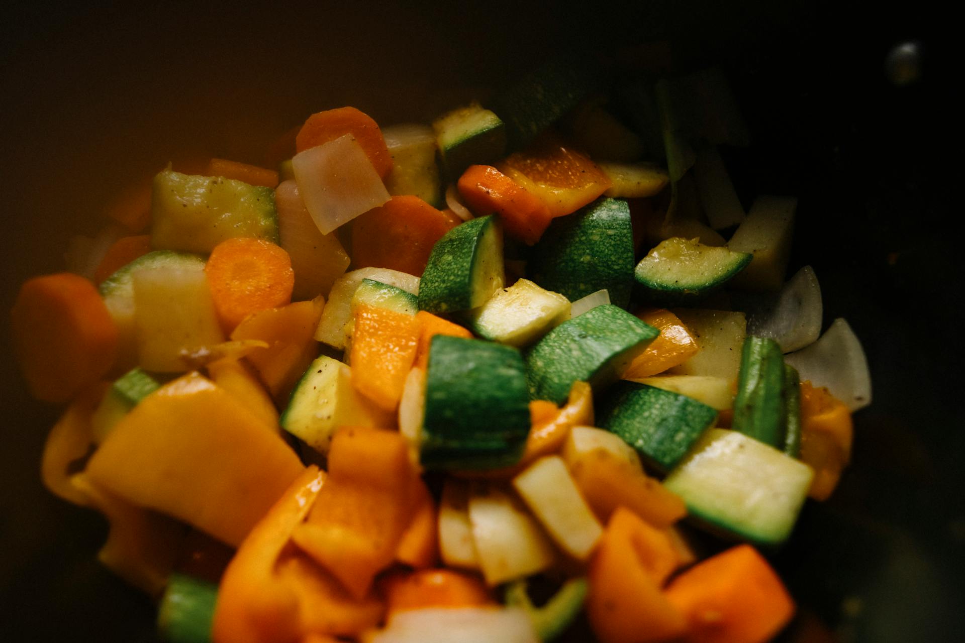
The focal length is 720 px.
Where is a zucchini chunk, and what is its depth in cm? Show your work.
Pixel: (741, 487)
Edge pixels: (677, 465), (799, 506)
Apparent span = sqrt((799 - 677)**2 + (506 - 465)**2) = 129 px
Real span ~ 2.7 cm
Distance = focal length * real span / apparent span = 720 * 2.7 / 129 = 15.1 cm
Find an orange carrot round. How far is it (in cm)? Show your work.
Pixel: (62, 335)
Edge pixels: (56, 274), (68, 400)
Apparent span = sqrt((68 - 56)**2 + (400 - 274)**2) = 127 px
Real span ~ 2.8 cm
Distance = focal length * real span / apparent span = 720 * 2.8 / 127 = 15.9 cm
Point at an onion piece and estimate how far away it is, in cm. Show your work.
Pixel: (338, 182)
Edge pixels: (307, 149), (364, 212)
Apparent span = sqrt((364 - 307)**2 + (212 - 149)**2) = 85 px
Real span ~ 2.1 cm
Distance = focal length * real span / apparent span = 720 * 2.1 / 85 = 17.8 cm
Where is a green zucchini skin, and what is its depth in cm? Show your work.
Pixel: (586, 352)
Edge pixels: (528, 381), (644, 323)
Apparent span = sqrt((644 - 528)**2 + (381 - 323)**2) = 130 px
Real span ~ 2.9 cm
Distance = focal length * real span / apparent span = 720 * 2.9 / 130 = 16.1 cm
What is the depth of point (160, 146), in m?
0.20
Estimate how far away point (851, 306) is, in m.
0.18
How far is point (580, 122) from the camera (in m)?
0.20
